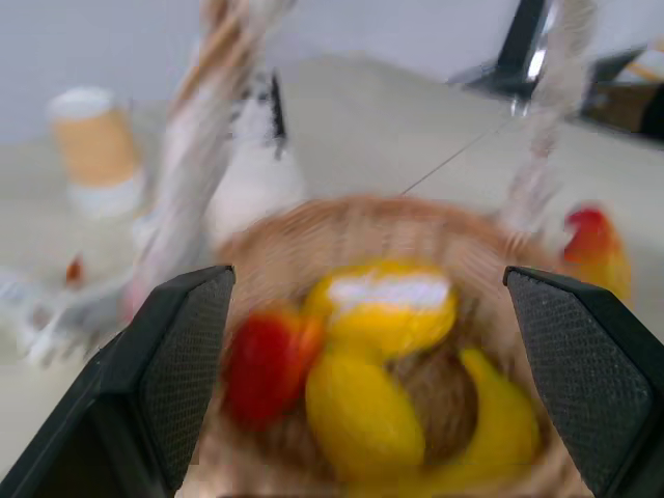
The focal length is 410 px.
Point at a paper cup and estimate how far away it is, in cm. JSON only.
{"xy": [90, 127], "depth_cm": 36.6}
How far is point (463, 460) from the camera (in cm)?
19.2
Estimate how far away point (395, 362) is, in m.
0.267
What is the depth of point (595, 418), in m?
0.069
